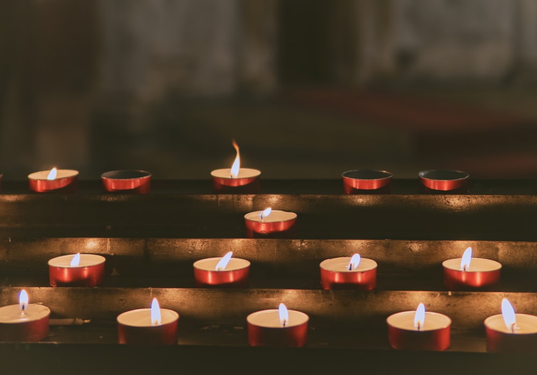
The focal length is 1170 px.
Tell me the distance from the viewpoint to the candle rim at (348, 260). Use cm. Approx. 81.4 centimetres.
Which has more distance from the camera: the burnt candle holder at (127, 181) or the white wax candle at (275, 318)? The burnt candle holder.
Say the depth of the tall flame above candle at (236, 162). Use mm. Approx. 922 millimetres.
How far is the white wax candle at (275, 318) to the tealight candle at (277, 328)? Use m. Approx. 0.038 metres.
